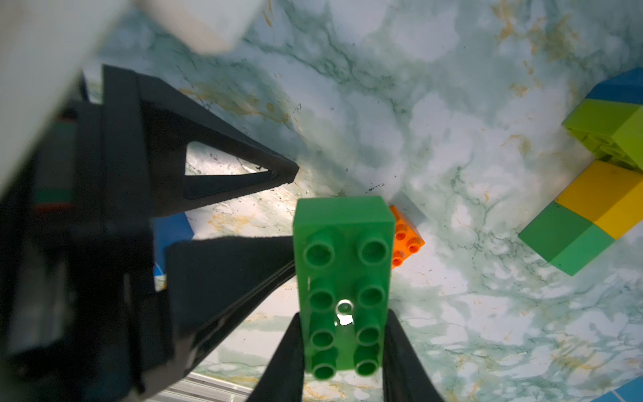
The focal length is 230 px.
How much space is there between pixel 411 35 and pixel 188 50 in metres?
0.124

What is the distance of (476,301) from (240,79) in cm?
28.0

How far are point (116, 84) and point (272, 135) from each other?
3.03 inches

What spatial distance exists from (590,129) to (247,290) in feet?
0.697

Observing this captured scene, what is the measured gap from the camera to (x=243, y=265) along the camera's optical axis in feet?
0.221

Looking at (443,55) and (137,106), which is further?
(443,55)

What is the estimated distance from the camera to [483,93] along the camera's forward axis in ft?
0.473

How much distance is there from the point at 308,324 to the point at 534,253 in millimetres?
237

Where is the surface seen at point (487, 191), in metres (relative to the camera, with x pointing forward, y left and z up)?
(0.177, -0.120, 0.004)

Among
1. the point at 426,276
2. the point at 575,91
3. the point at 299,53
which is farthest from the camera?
the point at 426,276

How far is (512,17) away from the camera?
127 millimetres

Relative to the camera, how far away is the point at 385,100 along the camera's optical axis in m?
0.142

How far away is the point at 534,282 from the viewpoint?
0.229m

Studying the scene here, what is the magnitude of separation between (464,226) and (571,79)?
11.4cm

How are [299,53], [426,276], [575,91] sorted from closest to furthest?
[299,53] → [575,91] → [426,276]

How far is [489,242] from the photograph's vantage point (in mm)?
200

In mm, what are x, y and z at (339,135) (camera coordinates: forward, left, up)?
(149, -4, 38)

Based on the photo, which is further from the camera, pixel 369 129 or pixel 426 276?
pixel 426 276

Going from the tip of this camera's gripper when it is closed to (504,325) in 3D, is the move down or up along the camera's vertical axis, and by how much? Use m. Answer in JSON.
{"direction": "down", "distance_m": 0.087}

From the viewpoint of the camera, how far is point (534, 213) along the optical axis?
0.623ft

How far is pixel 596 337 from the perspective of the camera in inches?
11.25

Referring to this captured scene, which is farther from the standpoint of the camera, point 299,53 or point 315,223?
point 299,53

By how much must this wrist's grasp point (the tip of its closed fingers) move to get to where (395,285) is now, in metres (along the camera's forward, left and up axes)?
(0.119, -0.058, -0.028)

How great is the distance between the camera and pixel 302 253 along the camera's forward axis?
0.071 meters

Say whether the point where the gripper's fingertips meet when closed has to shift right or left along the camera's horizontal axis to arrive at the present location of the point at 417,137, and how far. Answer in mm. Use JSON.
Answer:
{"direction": "right", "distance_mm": 56}

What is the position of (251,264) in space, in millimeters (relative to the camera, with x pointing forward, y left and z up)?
(70, 26, -19)

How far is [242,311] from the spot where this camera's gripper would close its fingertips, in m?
0.041
